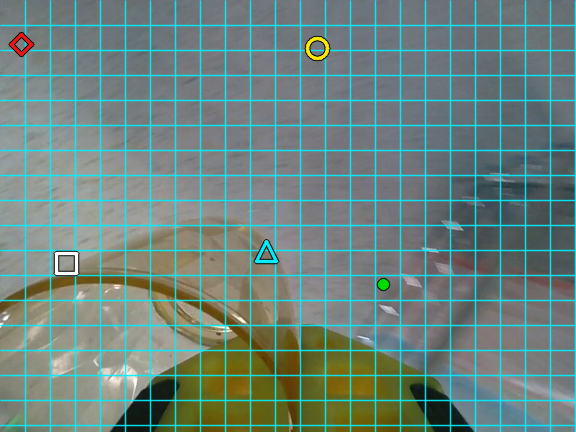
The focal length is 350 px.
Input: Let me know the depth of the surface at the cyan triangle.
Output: ~25.4 cm
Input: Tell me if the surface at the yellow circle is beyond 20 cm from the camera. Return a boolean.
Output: true
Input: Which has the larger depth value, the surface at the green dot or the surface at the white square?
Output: the surface at the green dot
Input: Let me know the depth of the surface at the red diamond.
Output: ~20.5 cm
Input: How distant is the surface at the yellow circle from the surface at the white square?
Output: ~23.3 cm
